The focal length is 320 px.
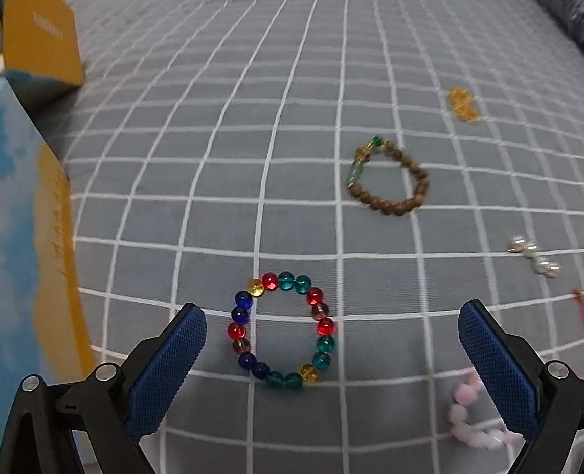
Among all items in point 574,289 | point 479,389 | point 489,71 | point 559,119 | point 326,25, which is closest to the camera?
point 479,389

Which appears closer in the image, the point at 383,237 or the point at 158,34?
the point at 383,237

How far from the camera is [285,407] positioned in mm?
150

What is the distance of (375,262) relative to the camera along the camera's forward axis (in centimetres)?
18.3

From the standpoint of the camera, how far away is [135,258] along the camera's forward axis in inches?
7.52

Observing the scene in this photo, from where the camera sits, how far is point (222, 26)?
1.177 feet

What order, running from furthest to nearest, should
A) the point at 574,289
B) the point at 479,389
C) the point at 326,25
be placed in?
the point at 326,25
the point at 574,289
the point at 479,389

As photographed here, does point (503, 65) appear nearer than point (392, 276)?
No

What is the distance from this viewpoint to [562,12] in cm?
39.7

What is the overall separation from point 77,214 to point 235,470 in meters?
0.211

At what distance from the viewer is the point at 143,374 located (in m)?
0.072

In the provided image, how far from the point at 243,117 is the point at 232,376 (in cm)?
19.9

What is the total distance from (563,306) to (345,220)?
0.175m

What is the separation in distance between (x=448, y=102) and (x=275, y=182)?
7.56 inches

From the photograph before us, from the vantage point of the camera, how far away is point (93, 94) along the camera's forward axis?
0.952ft

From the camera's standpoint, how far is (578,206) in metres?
0.195

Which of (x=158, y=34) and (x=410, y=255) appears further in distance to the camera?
(x=158, y=34)

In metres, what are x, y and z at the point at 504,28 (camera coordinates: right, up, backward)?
(0.387, 0.393, -0.391)

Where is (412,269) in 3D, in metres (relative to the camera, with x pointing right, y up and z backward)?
(0.073, -0.021, -0.180)

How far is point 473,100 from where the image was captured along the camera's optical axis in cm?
26.3

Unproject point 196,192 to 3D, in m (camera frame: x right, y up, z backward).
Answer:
(-0.068, 0.031, -0.212)

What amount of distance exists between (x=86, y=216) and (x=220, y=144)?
0.403ft

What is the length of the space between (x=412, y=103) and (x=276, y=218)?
0.172 meters
